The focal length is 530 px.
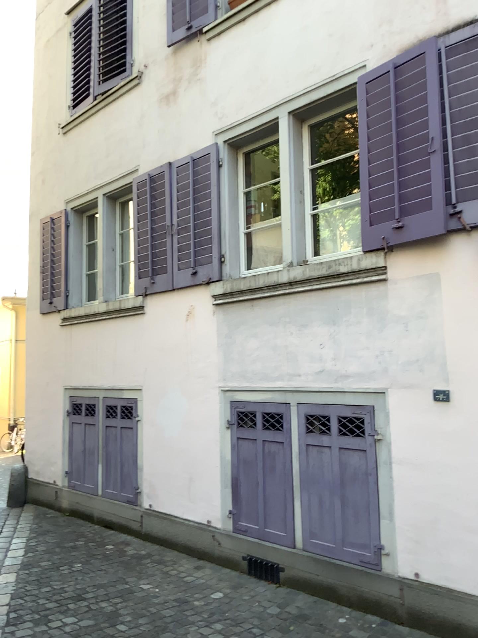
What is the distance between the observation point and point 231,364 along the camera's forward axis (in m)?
4.84

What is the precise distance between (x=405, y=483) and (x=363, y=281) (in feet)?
4.82

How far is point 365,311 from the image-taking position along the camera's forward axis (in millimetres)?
3951

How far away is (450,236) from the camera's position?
3508mm

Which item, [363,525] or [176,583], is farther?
[176,583]

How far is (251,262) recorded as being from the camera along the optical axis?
480 centimetres

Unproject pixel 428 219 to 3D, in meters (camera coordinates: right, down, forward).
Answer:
(1.26, -0.65, 3.54)

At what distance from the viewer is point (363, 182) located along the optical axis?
394cm

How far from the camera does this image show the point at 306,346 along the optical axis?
429 centimetres

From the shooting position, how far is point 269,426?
453cm

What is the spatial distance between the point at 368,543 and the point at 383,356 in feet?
4.45

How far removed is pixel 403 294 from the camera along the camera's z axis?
375 cm

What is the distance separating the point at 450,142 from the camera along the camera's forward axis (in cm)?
350

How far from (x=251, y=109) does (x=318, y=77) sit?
0.77 meters

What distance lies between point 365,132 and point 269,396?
224 centimetres

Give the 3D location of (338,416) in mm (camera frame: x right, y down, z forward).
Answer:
(758, 761, 4070)

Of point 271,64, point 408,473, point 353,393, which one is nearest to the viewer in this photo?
point 408,473

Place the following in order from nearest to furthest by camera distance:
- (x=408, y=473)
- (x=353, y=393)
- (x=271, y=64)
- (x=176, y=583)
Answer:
(x=408, y=473)
(x=353, y=393)
(x=176, y=583)
(x=271, y=64)

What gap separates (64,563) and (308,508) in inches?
89.2

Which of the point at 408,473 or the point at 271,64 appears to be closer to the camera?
the point at 408,473

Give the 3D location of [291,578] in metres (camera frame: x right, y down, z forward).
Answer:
(0.41, 2.08, 4.23)

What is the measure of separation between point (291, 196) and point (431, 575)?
9.87 feet
